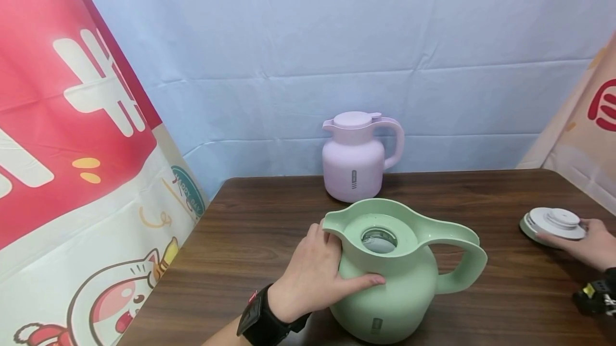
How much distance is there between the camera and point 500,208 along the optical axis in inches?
21.94

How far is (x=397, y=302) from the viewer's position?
0.907 feet

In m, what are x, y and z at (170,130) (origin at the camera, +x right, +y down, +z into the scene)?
(-0.369, -0.132, 0.643)

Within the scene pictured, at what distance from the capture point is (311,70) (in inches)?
21.18

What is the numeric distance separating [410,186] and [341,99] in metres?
0.334

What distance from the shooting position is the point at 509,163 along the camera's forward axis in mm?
645

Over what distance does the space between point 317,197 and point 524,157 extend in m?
0.579

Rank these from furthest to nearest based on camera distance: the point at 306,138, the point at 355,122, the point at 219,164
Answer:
the point at 219,164 > the point at 306,138 > the point at 355,122

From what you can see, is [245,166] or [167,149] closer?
[167,149]

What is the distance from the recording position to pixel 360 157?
538 millimetres

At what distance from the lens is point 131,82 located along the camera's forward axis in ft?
1.647

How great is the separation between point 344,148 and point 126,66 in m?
0.513

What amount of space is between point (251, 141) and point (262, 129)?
0.217 feet

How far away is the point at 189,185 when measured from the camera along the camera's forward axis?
0.808 meters

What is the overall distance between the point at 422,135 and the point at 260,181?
51.8 cm

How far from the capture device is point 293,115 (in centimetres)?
62.9

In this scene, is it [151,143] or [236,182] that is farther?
[236,182]

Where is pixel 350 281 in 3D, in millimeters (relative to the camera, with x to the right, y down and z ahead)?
(57, 143, 272)

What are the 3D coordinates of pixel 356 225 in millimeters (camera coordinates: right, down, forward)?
(74, 82, 319)

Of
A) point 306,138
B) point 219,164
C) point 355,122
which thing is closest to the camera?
point 355,122

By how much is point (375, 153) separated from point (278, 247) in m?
0.347

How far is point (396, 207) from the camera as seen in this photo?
303 mm

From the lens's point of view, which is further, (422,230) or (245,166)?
(245,166)
